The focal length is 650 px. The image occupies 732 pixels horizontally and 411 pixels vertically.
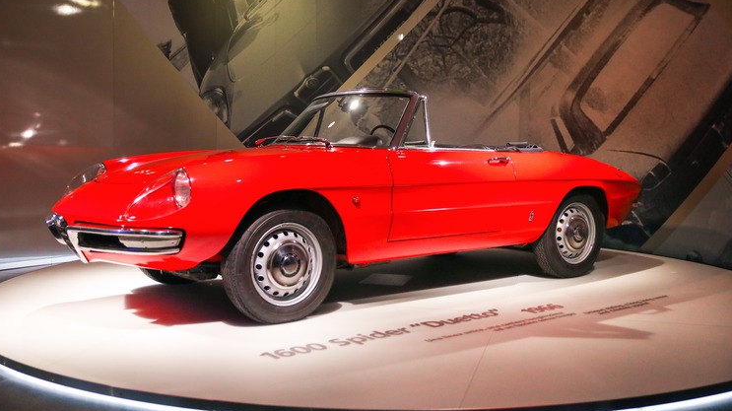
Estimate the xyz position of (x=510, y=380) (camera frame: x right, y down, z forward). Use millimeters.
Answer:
(647, 783, 2925)

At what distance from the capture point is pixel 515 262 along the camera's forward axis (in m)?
6.17

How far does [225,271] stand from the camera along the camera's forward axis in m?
3.69

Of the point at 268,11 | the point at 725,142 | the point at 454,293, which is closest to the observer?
the point at 454,293

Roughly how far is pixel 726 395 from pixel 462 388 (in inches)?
46.8

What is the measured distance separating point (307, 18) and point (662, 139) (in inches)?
168

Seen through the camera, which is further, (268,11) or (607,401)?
(268,11)

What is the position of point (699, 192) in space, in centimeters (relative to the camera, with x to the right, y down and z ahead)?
(332, -13, 652)

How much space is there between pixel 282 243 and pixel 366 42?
4.56 m

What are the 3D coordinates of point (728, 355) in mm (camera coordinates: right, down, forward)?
(1849, 764, 3349)

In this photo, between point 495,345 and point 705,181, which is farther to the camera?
point 705,181

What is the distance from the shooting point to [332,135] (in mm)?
4699

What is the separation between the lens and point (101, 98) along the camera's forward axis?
6.97m

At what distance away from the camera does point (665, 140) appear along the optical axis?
22.1 ft

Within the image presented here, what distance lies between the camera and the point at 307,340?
11.7 feet

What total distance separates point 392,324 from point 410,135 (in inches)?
59.0

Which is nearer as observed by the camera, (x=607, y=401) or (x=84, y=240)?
(x=607, y=401)

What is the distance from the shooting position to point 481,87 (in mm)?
7588

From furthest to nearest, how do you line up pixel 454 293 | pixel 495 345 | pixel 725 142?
pixel 725 142 → pixel 454 293 → pixel 495 345

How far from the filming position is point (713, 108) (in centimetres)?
639

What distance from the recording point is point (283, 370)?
10.1 feet

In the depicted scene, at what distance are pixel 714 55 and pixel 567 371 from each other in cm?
465

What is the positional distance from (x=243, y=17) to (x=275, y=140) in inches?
140
